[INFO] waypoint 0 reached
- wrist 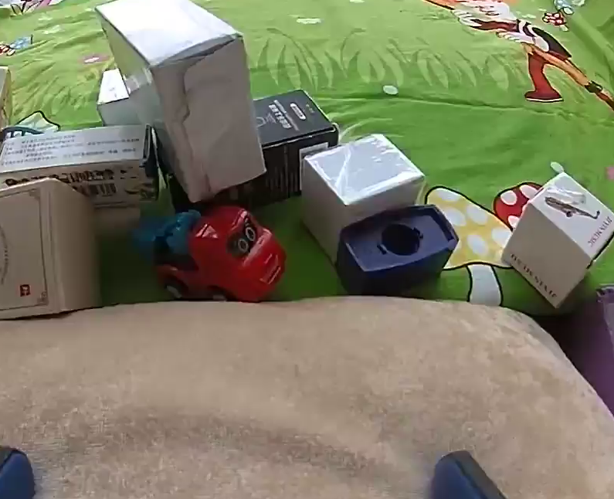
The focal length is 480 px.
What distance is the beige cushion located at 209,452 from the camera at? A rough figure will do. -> 4 in
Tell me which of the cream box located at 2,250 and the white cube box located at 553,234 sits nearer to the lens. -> The cream box
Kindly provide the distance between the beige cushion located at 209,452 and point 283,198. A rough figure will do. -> 6 in
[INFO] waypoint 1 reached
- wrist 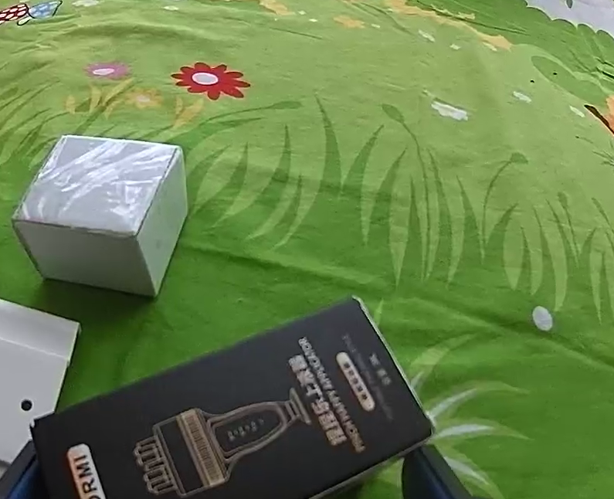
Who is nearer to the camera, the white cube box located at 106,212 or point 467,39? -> The white cube box located at 106,212
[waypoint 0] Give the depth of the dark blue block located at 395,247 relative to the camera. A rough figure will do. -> 8 in
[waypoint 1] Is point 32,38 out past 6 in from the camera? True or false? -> True
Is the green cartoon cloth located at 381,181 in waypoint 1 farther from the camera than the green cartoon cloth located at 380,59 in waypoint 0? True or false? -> False
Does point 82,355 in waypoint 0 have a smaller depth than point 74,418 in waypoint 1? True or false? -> False
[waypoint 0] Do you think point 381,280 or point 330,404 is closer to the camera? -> Point 330,404
